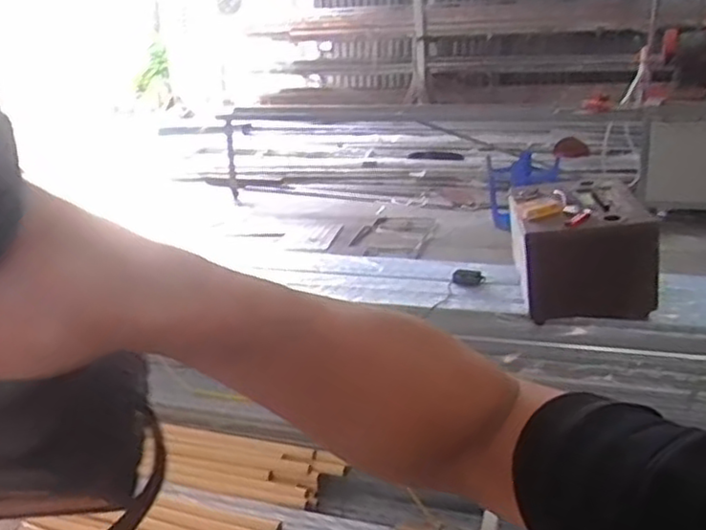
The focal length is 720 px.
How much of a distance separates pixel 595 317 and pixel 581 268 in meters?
0.130

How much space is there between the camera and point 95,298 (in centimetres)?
22.0

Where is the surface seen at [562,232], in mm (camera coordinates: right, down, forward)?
(441, -67, 1518)

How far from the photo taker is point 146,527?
1.454 metres

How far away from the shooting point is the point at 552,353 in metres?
1.635

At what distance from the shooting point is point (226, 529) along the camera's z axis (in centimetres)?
147.0

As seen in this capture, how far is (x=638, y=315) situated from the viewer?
1596 millimetres

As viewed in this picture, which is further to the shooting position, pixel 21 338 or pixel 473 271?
pixel 473 271

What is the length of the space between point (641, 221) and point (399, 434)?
1.339m

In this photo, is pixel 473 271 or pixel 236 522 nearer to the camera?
pixel 236 522

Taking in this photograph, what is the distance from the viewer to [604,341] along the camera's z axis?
1.600 metres

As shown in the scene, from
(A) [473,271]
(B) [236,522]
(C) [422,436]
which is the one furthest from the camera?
(A) [473,271]

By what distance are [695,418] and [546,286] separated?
1.398 ft

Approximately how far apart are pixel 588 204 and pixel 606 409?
136.8 centimetres

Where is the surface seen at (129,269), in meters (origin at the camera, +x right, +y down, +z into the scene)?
(-0.073, 0.001, 0.235)

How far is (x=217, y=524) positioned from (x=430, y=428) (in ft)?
4.069

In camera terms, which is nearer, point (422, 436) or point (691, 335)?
point (422, 436)

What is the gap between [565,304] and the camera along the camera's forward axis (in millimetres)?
1600

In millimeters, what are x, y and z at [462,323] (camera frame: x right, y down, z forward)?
(254, 137, 1680)

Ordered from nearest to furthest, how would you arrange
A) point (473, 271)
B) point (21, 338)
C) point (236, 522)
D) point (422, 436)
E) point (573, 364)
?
point (21, 338) → point (422, 436) → point (236, 522) → point (573, 364) → point (473, 271)

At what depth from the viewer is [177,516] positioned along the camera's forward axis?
1470 millimetres

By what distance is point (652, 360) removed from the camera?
1.565 m

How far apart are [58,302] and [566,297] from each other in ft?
4.882
